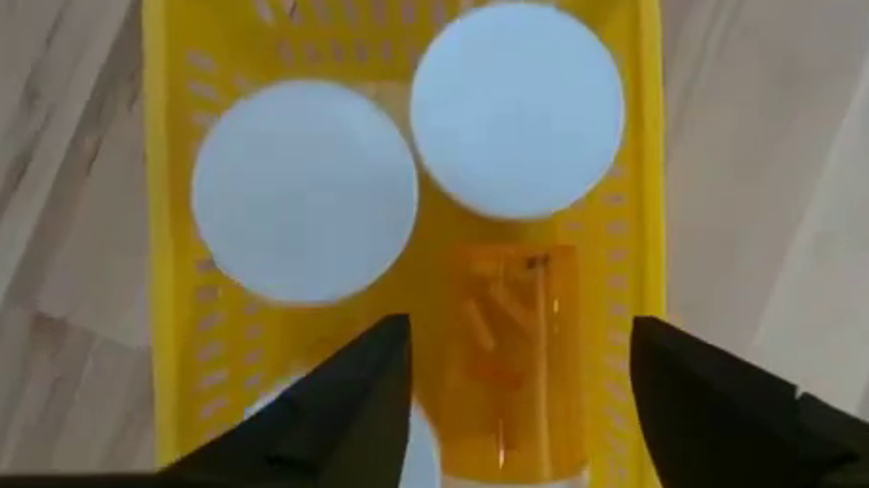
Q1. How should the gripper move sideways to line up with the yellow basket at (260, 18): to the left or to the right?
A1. Left.

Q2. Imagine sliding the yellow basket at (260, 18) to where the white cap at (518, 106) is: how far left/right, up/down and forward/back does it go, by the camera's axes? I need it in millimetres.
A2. Right 60 millimeters, down 25 millimeters and back 19 millimeters.

